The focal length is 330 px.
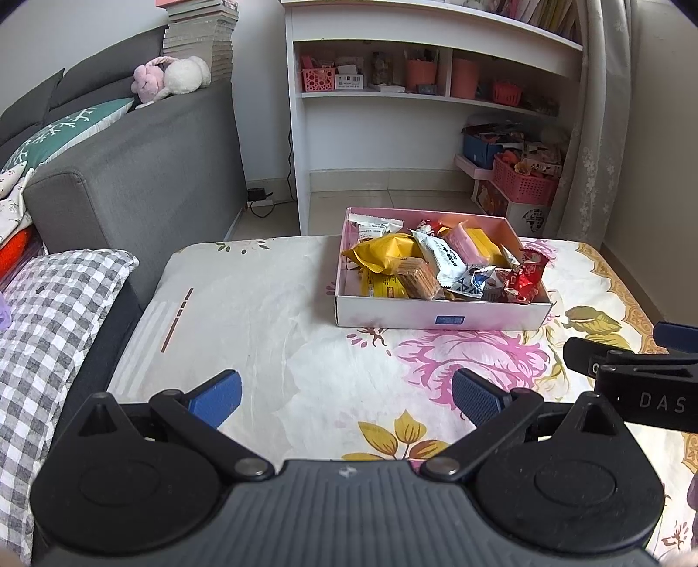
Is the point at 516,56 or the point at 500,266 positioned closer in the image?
the point at 500,266

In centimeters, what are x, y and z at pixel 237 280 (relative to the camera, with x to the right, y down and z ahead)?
(-14.5, -2.2, 41.6)

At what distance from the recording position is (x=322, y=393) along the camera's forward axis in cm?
29.9

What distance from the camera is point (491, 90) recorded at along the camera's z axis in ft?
2.943

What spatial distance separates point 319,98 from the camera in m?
1.016

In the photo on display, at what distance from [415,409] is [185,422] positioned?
9.65 inches

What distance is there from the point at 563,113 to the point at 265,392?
1276 millimetres

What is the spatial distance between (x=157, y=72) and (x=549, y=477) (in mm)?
948

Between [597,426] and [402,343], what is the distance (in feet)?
0.890

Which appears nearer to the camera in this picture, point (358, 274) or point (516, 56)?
point (358, 274)

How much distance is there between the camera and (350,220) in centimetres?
45.3

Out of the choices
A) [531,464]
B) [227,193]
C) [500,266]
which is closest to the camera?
[531,464]

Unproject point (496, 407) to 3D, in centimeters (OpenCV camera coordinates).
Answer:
(5.0, 3.7, 9.6)

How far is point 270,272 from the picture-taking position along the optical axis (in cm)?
42.6

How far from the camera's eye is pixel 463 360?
1.046 feet

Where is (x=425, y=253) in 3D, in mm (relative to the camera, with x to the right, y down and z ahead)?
(88, -48, 353)

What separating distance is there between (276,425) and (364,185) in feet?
3.840

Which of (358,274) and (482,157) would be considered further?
(482,157)

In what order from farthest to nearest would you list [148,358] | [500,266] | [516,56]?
[516,56] → [500,266] → [148,358]

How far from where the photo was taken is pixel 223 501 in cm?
4.8

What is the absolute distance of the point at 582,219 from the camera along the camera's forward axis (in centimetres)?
76.2

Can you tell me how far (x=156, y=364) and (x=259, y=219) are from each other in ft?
2.892

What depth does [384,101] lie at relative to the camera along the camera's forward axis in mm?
1044
